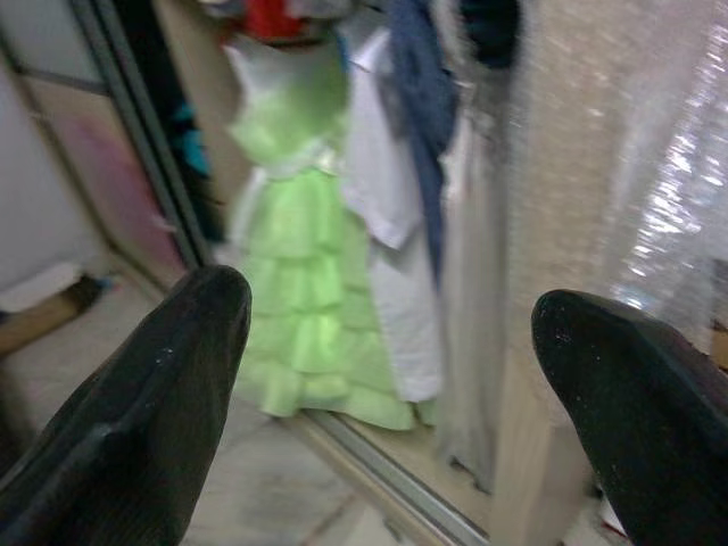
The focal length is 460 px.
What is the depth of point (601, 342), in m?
0.078
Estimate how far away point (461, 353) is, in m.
0.492
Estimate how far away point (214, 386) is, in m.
0.079
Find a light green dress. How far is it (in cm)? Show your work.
Position in the image: (316, 352)
Edge pixels: (262, 96), (325, 408)
Span in pixels = sqrt((325 - 262)**2 + (408 - 96)**2) = 318 px
True span ~ 49.4 cm
Distance from the camera = focal length * true span / span in pixels = 460 * 49.4 / 318 = 71.5 cm
